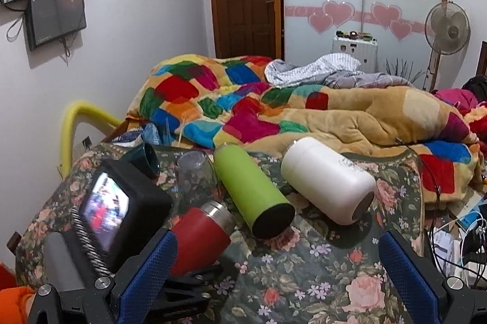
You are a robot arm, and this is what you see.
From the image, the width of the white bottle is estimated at 8 cm.
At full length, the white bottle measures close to 15 cm.
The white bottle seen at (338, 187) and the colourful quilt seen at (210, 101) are 74 cm apart.
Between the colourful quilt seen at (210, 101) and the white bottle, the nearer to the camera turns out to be the white bottle.
